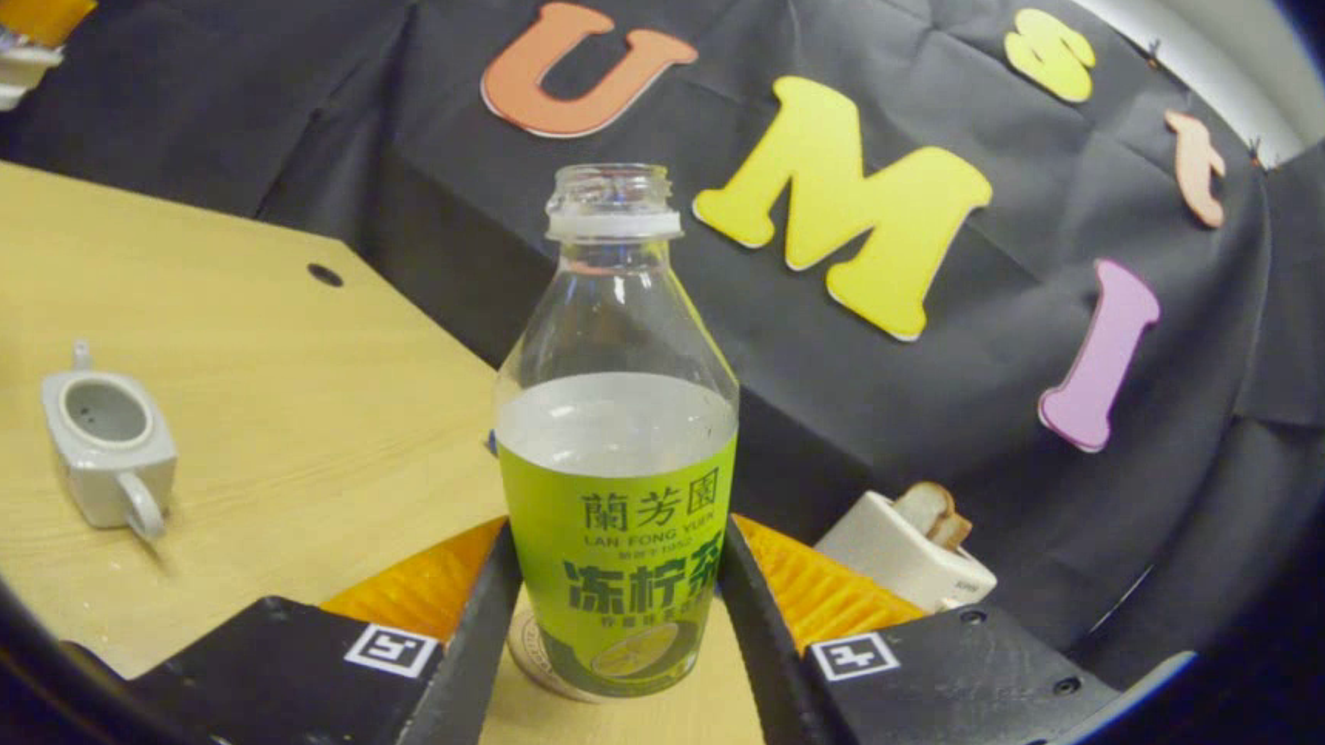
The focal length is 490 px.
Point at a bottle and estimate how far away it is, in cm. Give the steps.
Pixel: (616, 383)
Opposite edges: (495, 430), (736, 430)
Apparent size = 736 - 495 = 241 px
Actual size: about 5.0 cm
Distance from the camera = focal length * actual size / apparent size = 490 * 5.0 / 241 = 10.2 cm
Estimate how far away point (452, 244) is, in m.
0.688
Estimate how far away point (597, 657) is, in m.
0.100
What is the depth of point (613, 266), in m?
0.097
